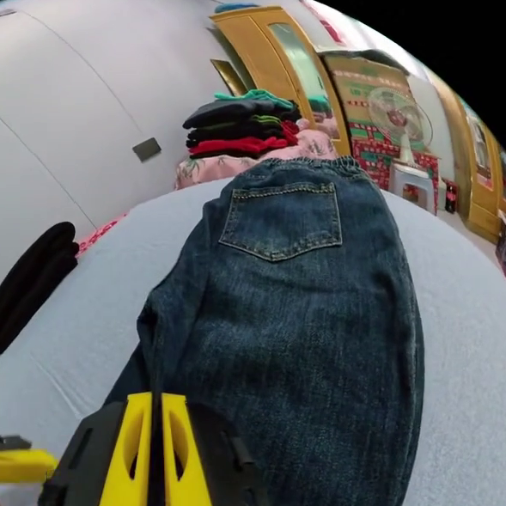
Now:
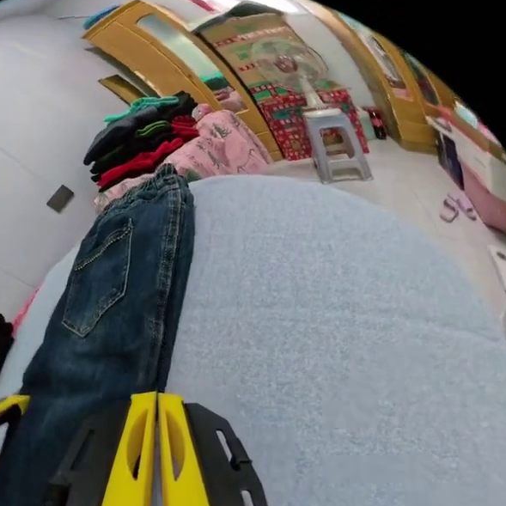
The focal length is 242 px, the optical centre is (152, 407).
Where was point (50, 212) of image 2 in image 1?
[134, 158]
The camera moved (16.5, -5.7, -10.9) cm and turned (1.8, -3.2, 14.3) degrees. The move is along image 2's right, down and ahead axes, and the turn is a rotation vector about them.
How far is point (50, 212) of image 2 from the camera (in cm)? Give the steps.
In image 1: (134, 158)
Lens distortion: too large to triangulate
Estimated depth ≈ 74.5 cm
